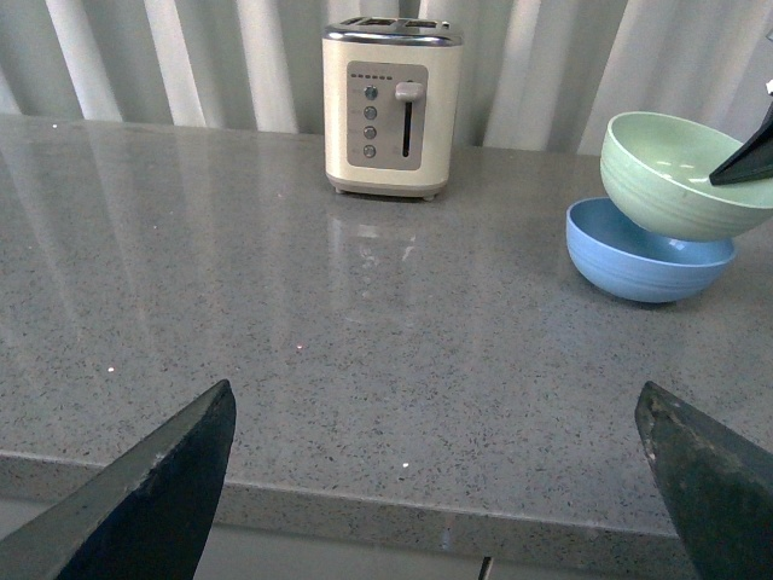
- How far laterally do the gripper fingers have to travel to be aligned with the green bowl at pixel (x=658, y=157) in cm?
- Right: 22.8 centimetres.
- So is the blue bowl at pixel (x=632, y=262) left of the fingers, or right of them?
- Right.
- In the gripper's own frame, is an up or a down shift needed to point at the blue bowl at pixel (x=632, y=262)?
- Down.
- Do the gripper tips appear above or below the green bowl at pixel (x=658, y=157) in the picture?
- Below.
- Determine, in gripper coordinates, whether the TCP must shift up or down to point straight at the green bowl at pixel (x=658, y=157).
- Down.
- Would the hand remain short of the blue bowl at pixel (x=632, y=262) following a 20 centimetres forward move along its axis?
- Yes.
